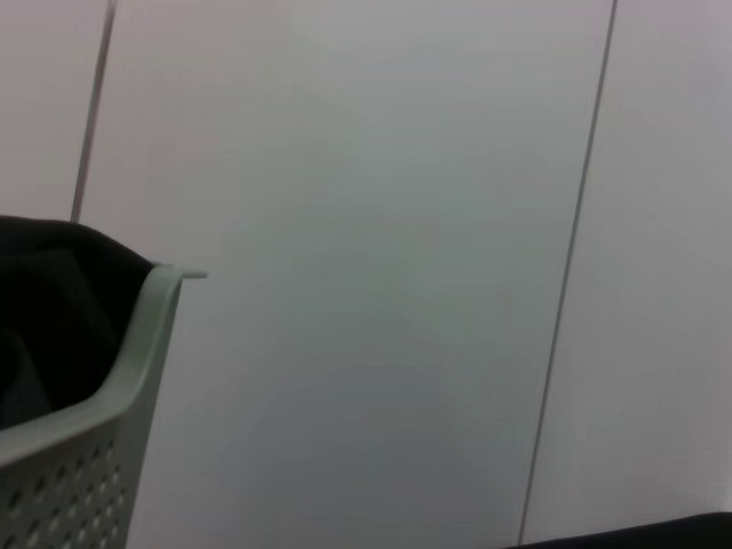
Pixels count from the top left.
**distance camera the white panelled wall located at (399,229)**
About 49.5 cm.

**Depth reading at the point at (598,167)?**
About 59.9 cm.

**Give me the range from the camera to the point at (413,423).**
About 52.1 cm.

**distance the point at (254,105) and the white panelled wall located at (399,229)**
About 13.5 cm.

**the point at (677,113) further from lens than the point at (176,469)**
Yes.

